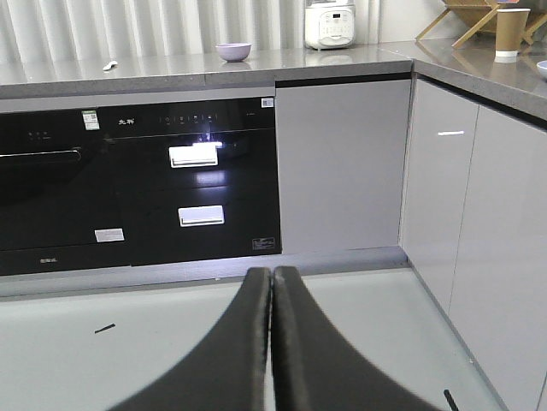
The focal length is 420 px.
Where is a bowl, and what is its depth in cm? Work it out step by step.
Location: (232, 51)
Edge pixels: (218, 52), (249, 52)
Size in pixels = 249 − 218 = 31 px
Physical size ≈ 11.5 cm
Distance = focal length × physical size ÷ size in pixels = 420 × 11.5 ÷ 31 = 155.8 cm
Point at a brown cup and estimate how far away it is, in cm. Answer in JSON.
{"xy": [511, 32], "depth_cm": 124.4}
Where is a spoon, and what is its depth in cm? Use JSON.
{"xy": [108, 65], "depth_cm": 159.6}
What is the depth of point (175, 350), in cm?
137.4
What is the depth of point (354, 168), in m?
1.54
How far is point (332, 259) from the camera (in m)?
1.71
